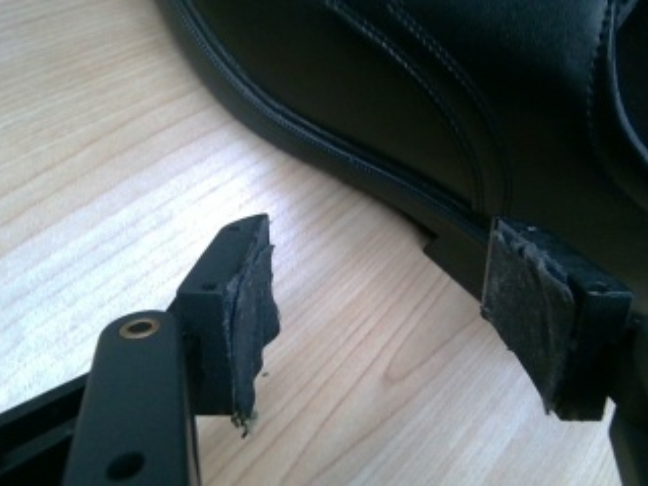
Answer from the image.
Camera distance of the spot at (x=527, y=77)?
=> about 10.4 cm
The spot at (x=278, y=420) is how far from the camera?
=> about 13.6 cm
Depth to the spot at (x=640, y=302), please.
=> about 11.5 cm
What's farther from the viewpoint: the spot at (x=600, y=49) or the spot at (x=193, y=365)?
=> the spot at (x=600, y=49)
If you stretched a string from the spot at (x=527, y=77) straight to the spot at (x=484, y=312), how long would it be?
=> about 5.7 cm
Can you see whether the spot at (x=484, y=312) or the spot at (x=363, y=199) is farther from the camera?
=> the spot at (x=363, y=199)
